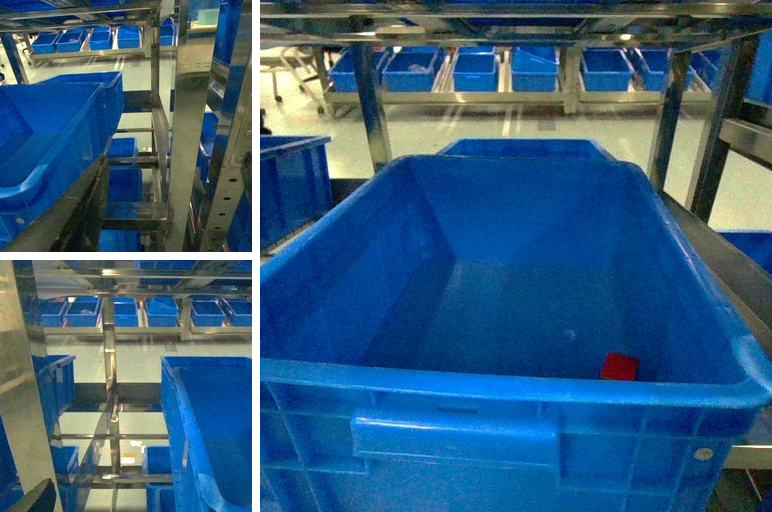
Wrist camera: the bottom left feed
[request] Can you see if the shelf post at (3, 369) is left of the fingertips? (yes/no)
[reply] Yes.
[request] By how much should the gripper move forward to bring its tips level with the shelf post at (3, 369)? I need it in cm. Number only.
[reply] 13.9
